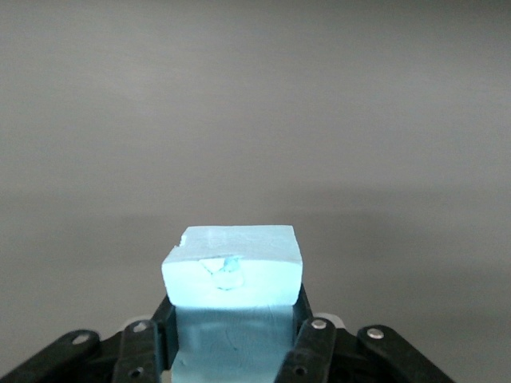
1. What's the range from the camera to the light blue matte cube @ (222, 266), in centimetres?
12.7 cm
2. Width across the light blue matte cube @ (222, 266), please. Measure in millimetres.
58 mm
